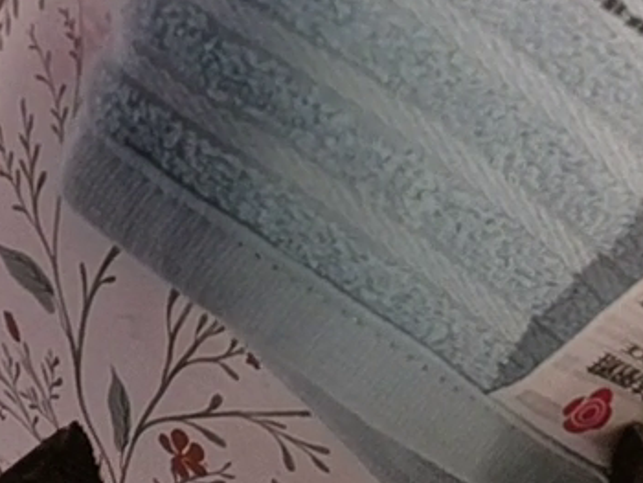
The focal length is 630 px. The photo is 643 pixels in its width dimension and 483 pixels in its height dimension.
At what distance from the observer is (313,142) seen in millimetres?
98

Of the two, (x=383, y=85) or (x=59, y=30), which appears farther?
(x=59, y=30)

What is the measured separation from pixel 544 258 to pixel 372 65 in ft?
0.12

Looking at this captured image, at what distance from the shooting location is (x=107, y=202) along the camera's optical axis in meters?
0.13

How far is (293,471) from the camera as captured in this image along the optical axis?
0.14 metres

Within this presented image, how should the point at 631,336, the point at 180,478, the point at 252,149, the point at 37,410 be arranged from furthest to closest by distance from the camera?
1. the point at 37,410
2. the point at 180,478
3. the point at 252,149
4. the point at 631,336

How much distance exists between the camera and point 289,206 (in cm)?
10.5

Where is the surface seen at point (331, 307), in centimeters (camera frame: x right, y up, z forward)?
(0.2, -1.1, 10.8)

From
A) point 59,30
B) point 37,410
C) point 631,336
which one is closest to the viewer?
point 631,336

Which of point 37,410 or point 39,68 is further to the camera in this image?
point 37,410

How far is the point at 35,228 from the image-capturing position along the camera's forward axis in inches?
6.15

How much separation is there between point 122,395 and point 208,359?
37 mm

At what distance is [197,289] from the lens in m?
0.12

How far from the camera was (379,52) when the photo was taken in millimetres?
89

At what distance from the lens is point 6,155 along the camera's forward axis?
154 mm

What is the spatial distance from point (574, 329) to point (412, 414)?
0.107 ft

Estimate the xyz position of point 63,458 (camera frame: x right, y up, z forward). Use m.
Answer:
(-0.041, -0.035, 0.091)

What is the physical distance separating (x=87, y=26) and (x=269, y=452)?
0.10 m

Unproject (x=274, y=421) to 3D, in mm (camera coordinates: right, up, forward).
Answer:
(-11, -40, 136)

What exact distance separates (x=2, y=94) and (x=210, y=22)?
3.16 inches

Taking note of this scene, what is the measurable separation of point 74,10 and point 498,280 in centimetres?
10.7

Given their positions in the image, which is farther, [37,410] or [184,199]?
[37,410]

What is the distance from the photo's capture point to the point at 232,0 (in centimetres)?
9.9
